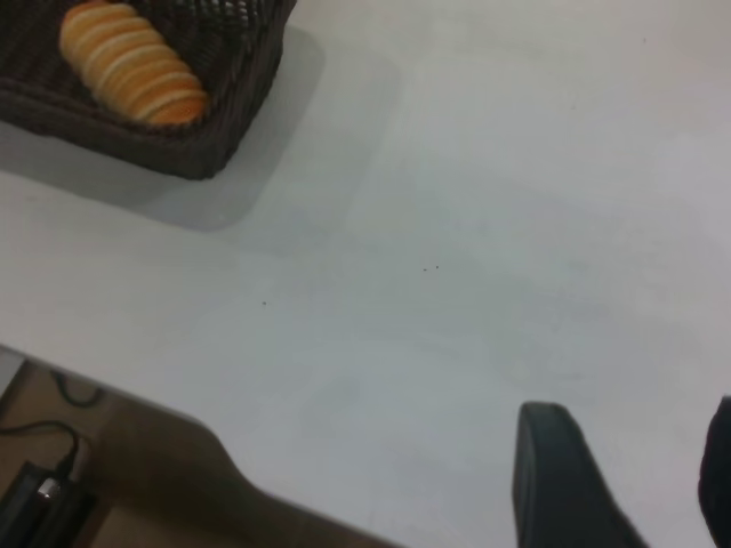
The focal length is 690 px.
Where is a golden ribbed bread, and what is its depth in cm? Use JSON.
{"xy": [122, 59], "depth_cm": 47.4}
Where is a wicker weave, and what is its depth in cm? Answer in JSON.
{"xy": [226, 39], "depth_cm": 55.1}
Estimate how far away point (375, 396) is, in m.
0.428
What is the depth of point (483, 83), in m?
0.539
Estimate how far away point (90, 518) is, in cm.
117.2
